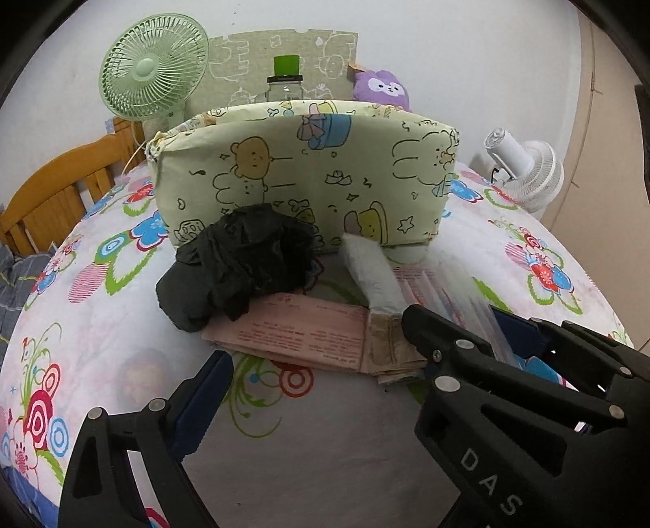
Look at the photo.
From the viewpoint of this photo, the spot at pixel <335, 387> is 11.4 centimetres away.
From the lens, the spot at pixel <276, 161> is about 11.8 centimetres away.
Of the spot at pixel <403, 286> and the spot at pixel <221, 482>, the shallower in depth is the spot at pixel <221, 482>.
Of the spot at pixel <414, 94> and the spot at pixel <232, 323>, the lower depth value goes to the spot at pixel <232, 323>.
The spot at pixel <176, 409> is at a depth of 6.4 centimetres.
